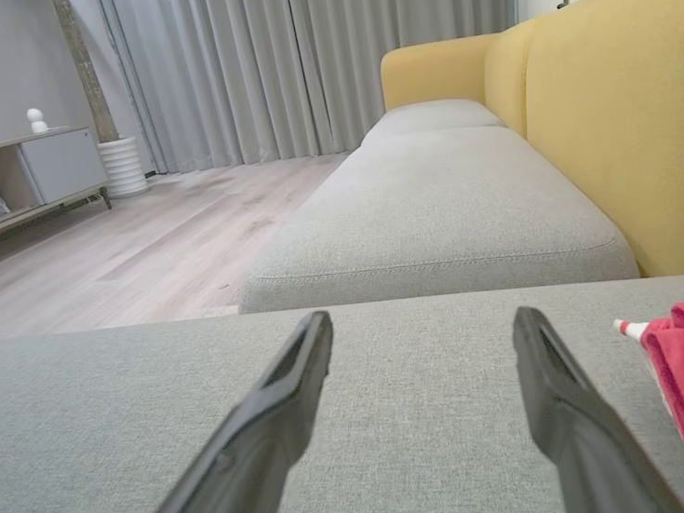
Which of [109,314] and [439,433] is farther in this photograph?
[109,314]

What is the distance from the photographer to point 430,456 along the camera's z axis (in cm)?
22.3

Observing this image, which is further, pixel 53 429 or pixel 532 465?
pixel 53 429

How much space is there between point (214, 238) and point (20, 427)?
68.83 inches

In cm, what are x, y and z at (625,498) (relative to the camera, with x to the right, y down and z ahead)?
(3.9, 3.3, 5.5)

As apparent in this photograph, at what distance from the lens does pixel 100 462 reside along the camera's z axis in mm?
279

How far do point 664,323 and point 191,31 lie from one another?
396.5cm

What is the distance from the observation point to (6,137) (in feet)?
9.073

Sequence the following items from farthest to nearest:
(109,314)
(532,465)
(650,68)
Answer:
(109,314) > (650,68) > (532,465)

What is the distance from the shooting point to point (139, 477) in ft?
0.848

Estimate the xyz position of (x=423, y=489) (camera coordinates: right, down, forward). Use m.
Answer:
(0.038, 0.110, 0.206)

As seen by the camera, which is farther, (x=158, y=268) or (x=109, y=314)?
(x=158, y=268)

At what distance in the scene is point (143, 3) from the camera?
3578 millimetres

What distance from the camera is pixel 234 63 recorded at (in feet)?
11.858

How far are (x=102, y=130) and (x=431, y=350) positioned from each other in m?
3.432

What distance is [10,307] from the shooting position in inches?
67.16

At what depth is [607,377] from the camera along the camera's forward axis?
9.82 inches

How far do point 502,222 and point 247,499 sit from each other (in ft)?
1.975

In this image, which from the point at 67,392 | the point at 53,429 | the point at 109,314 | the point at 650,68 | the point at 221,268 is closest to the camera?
the point at 53,429

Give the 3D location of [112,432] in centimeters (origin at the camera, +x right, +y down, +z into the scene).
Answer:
(-14.2, 11.0, 30.2)

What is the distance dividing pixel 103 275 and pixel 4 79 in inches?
66.09

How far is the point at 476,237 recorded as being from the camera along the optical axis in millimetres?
594

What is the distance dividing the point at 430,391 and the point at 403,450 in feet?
0.161
